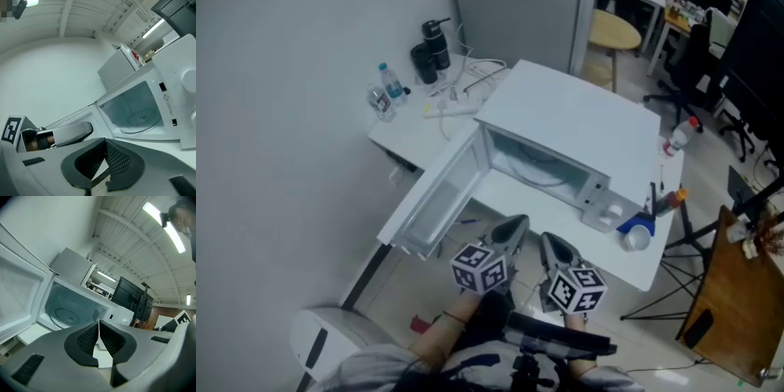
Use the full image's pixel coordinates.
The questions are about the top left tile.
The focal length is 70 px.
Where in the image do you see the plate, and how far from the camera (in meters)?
(140,119), 0.329 meters

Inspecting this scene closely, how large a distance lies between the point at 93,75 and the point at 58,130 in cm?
113.5

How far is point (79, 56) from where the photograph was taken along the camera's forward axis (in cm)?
120.5

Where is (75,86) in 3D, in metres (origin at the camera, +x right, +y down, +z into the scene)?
(-0.313, -0.167, 0.960)

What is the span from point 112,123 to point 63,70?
1011 mm

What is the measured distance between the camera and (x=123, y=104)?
0.506 metres

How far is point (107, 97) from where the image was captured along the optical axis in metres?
0.293

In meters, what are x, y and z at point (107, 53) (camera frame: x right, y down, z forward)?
(0.210, -1.088, 1.545)

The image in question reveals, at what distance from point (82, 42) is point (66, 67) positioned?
0.956 m

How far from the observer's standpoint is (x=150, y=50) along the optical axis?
208.7 cm

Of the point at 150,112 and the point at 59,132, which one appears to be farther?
the point at 150,112

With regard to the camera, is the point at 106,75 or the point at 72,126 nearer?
the point at 72,126

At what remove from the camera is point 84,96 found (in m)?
0.952

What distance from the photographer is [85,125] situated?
12.5 cm

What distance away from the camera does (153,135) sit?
17.0cm

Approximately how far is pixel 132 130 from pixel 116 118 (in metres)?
0.156

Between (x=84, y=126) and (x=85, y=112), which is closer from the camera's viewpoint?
(x=84, y=126)

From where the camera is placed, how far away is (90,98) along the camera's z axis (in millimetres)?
976
